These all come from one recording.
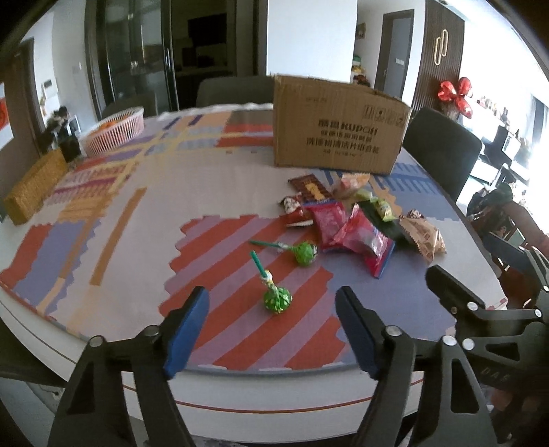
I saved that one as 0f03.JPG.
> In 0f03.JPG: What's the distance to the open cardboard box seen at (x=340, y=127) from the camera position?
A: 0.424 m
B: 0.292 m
B
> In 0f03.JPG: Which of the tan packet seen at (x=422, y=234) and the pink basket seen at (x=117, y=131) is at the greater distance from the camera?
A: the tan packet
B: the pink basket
B
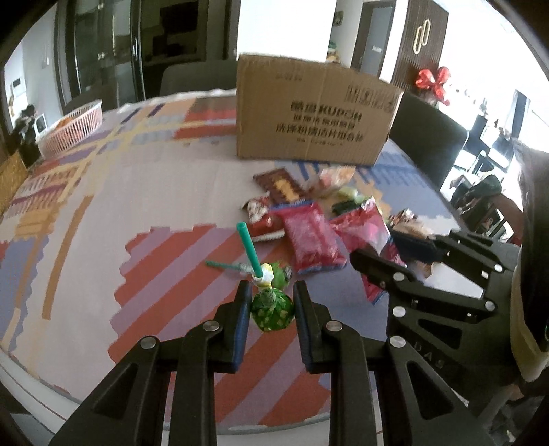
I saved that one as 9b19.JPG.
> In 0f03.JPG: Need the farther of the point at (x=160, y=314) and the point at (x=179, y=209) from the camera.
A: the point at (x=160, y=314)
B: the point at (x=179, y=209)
B
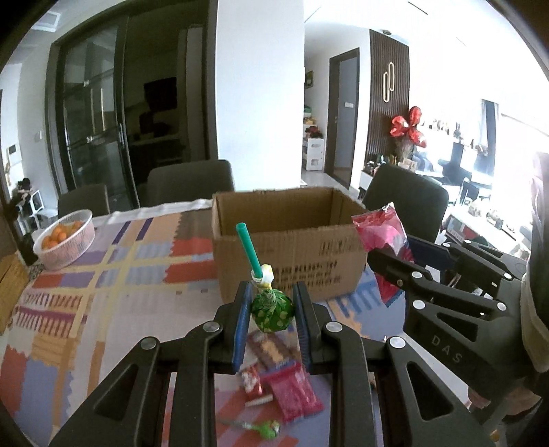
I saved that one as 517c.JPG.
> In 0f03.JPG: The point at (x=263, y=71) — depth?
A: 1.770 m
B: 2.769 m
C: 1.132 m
C
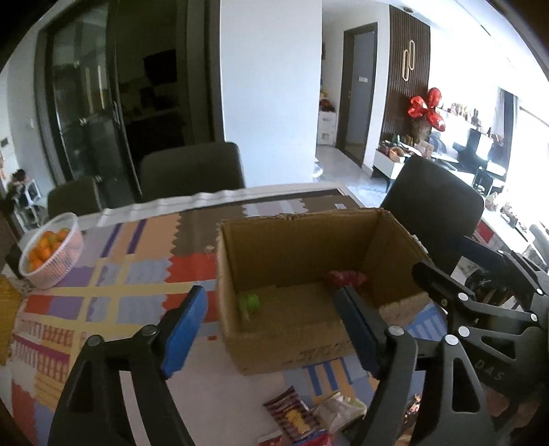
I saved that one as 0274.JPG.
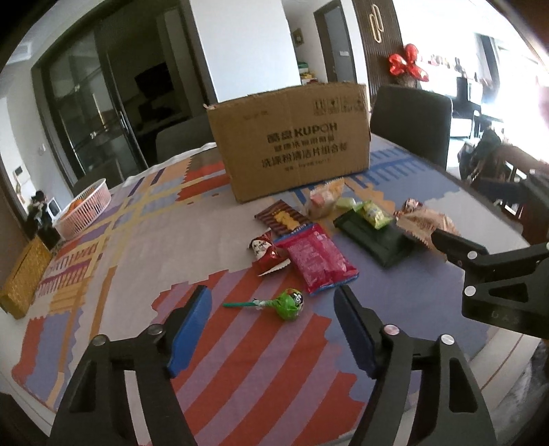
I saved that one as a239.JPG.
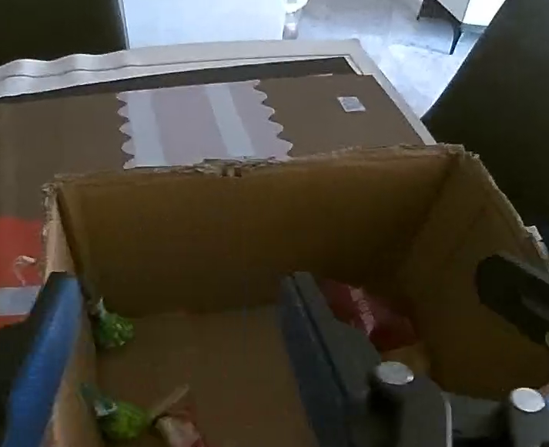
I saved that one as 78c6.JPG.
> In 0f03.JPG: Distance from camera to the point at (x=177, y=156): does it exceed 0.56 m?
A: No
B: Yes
A
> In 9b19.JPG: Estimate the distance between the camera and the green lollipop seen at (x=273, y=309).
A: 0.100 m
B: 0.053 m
A
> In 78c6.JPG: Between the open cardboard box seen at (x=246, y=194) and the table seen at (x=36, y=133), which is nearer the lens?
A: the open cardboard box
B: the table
A
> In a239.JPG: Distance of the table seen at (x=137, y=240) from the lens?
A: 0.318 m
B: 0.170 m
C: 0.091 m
A
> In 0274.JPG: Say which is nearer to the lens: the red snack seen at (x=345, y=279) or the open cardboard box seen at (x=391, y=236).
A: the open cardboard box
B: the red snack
A
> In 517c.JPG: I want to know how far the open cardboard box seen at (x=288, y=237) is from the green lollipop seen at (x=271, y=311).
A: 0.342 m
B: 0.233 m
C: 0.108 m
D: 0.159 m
D
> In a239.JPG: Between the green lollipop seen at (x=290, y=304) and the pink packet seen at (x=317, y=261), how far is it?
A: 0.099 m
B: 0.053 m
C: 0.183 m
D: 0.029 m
B
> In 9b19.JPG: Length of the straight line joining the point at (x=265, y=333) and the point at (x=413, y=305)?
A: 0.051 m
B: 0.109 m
B
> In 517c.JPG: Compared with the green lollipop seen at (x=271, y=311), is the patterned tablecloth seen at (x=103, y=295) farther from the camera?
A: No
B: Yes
B
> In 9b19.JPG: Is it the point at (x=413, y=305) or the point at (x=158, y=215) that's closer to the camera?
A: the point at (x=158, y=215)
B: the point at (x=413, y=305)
B
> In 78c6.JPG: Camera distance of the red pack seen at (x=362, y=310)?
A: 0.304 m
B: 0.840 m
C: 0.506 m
A
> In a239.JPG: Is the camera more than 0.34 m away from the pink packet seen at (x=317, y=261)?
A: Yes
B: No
B
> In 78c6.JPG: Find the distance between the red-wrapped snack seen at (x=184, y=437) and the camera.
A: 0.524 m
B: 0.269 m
B
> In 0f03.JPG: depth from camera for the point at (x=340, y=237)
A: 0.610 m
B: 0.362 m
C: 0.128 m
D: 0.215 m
D
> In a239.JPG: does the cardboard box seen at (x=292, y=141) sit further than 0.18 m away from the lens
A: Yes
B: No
A
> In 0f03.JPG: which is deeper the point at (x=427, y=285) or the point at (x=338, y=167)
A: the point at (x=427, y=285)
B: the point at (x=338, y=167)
B
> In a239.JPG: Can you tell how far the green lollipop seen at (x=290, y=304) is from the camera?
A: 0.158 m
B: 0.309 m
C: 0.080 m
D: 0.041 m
A
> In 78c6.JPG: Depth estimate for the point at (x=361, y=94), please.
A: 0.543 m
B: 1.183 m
A
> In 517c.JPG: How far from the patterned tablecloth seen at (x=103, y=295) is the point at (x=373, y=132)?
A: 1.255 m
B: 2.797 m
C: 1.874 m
B
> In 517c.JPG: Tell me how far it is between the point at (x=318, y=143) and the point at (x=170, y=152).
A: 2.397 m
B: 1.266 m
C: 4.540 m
A
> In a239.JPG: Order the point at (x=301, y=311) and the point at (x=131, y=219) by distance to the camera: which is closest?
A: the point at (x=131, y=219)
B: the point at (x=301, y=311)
B
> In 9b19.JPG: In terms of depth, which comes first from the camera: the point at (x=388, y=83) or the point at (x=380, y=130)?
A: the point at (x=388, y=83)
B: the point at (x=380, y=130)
A
